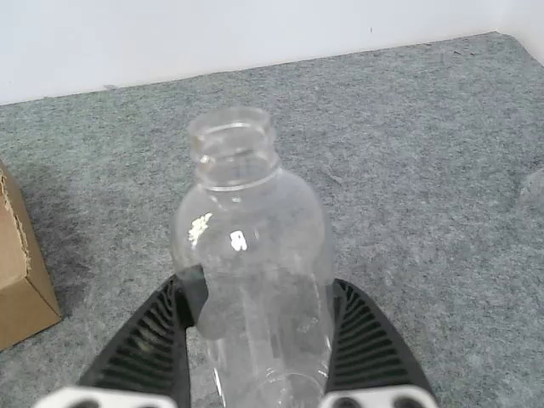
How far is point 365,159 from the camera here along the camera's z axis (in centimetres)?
37.0

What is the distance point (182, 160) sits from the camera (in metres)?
0.368

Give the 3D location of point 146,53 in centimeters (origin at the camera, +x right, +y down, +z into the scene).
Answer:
(-15.4, -17.5, 44.6)

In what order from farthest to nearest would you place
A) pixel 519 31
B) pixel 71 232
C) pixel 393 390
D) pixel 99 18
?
pixel 519 31, pixel 99 18, pixel 71 232, pixel 393 390

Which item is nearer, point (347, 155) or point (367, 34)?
point (347, 155)

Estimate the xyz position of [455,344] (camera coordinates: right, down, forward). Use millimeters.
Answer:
(112, 89, 245)

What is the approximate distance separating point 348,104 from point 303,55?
11.9 cm

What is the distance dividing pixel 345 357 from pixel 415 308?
0.631 ft

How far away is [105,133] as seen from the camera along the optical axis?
0.398 meters

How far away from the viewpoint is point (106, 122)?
0.410 m

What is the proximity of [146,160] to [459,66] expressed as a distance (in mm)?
402

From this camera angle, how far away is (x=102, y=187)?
34.3 centimetres

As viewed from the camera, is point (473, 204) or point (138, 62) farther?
point (138, 62)

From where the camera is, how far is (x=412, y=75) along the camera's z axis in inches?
18.83

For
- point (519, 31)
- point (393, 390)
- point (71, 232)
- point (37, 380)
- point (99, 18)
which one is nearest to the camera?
point (393, 390)

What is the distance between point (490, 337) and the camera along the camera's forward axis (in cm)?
24.9

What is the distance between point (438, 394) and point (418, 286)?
0.237ft

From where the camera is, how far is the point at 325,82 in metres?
0.469

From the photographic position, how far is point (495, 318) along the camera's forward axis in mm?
258

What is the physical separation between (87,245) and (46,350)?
0.083 m

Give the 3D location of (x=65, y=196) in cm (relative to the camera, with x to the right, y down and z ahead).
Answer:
(-18.6, -0.7, 33.5)

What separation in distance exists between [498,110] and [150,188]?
378 mm
